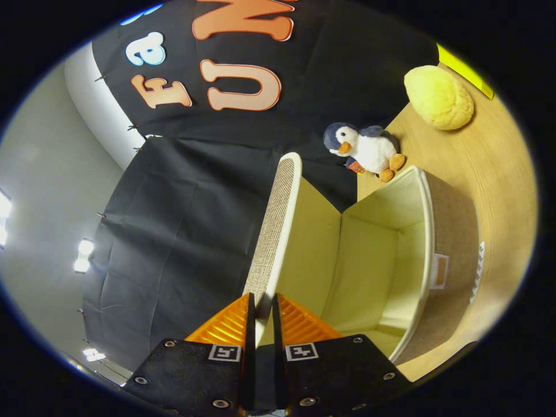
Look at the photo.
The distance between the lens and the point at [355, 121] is 65.3 cm.
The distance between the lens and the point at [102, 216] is 89.8 cm.
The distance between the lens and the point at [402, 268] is 30.1 cm.
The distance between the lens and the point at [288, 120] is 76.0 cm.
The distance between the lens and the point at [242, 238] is 90.7 cm.
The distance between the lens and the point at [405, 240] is 31.8 cm.
